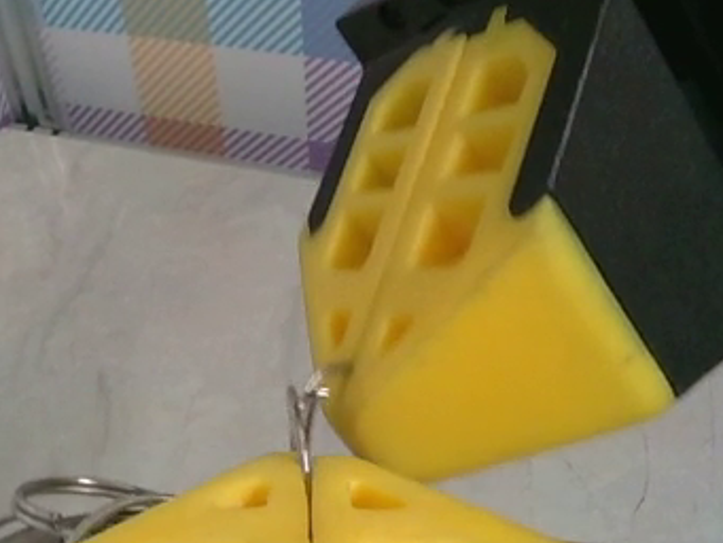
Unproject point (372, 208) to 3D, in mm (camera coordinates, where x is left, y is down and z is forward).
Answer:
(-1, -10, 125)

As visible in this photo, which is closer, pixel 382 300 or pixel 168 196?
pixel 382 300

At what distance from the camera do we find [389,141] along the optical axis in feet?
0.42

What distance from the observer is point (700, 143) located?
0.383 feet

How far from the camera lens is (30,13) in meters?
0.76

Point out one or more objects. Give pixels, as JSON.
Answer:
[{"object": "keyring", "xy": [43, 514]}]

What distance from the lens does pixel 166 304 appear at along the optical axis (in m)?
0.60

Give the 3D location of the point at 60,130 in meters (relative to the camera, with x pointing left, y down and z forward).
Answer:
(0.313, -0.146, 0.836)

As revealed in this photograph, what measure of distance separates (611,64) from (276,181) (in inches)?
24.11

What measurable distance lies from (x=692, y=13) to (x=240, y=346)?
477 millimetres

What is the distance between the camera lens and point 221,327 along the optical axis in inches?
23.06

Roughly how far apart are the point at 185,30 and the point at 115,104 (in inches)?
5.16

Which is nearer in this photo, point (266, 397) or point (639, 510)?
point (639, 510)

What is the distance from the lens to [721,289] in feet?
0.39

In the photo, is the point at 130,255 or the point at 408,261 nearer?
the point at 408,261

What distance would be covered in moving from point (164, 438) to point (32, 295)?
0.17 meters

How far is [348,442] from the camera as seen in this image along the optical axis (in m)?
0.11

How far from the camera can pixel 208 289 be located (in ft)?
2.02
